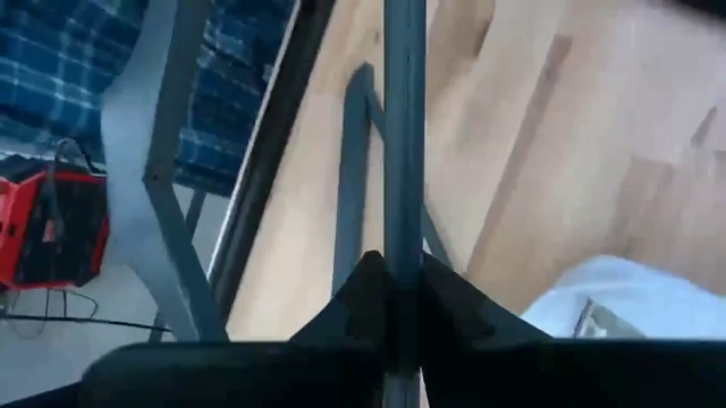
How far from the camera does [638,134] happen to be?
21.2cm

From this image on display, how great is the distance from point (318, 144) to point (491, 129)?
0.142 meters

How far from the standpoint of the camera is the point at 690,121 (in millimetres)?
202

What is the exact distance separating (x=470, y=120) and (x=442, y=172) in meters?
0.041

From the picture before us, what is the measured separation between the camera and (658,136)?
8.16 inches

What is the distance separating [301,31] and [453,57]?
13.8cm

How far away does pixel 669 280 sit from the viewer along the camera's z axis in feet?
0.624

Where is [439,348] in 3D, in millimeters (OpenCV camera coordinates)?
(14, 27, 69)

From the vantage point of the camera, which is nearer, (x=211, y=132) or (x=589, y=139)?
(x=589, y=139)

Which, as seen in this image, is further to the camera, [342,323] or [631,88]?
[631,88]

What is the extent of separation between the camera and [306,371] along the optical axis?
35 mm

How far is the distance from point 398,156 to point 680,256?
0.202m

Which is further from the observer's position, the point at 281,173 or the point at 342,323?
the point at 281,173

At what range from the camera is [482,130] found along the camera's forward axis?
0.829ft

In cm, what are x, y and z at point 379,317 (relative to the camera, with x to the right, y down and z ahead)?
(0.2, 2.0, 6.5)

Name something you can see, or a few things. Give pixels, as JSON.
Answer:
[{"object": "hanger", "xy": [404, 227]}]

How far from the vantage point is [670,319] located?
0.184 meters

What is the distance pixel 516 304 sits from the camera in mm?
232
